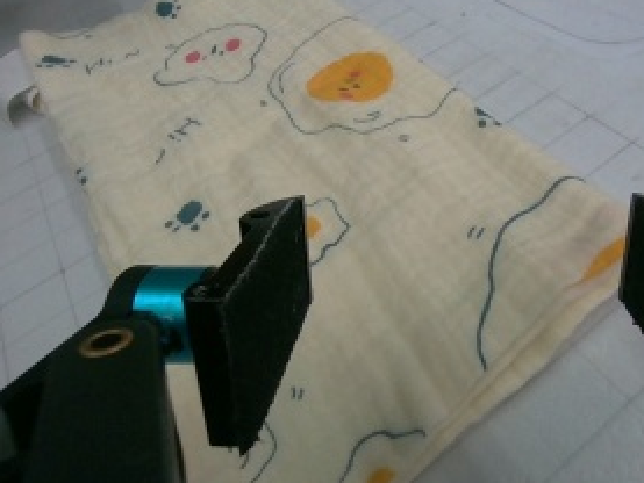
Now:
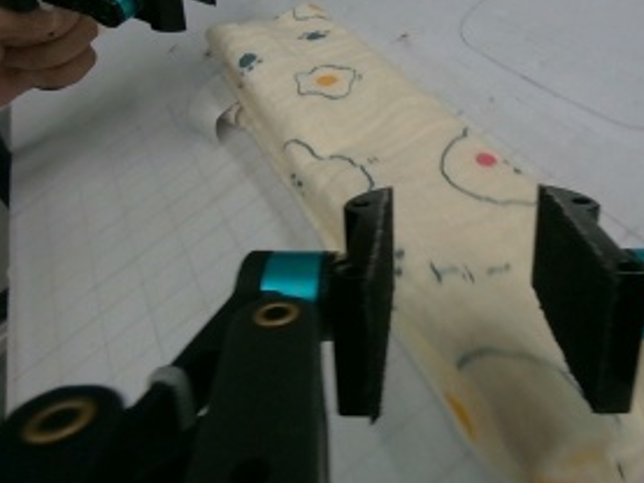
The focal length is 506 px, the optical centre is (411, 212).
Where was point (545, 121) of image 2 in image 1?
[513, 33]
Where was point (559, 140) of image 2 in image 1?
[525, 47]
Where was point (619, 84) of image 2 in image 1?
[579, 9]
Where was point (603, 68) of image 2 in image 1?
out of view
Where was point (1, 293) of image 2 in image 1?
out of view
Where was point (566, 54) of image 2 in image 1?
out of view
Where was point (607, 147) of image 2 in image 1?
[569, 54]
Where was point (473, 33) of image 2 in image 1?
out of view
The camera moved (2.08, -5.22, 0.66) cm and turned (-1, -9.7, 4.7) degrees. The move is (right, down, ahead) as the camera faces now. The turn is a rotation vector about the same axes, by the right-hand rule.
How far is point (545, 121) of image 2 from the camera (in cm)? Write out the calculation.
Same point in image 1: (513, 33)
Lens distortion: small
Without the rotation = (513, 33) rotated by (1, 9.7, -4.7) degrees = (591, 2)
Parallax in y = 2 - 121 = -119 px
Pixels from centre = 2 - 212 = -210 px
Depth = (focal length * move down - pixels from centre * move ahead) / parallax = (506 * (-5.22) - (-210) * 0.66) / (-119) = (-2641.32 - (-138.6)) / (-119) = -2502.72 / (-119) = 21.0 cm
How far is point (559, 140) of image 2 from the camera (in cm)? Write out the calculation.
Same point in image 1: (525, 47)
Lens distortion: small
Without the rotation = (525, 47) rotated by (1, 9.7, -4.7) degrees = (605, 15)
Parallax in y = 15 - 140 = -125 px
Pixels from centre = 15 - 212 = -197 px
Depth = (focal length * move down - pixels from centre * move ahead) / parallax = (506 * (-5.22) - (-197) * 0.66) / (-125) = (-2641.32 - (-130.02)) / (-125) = -2511.3 / (-125) = 20.1 cm
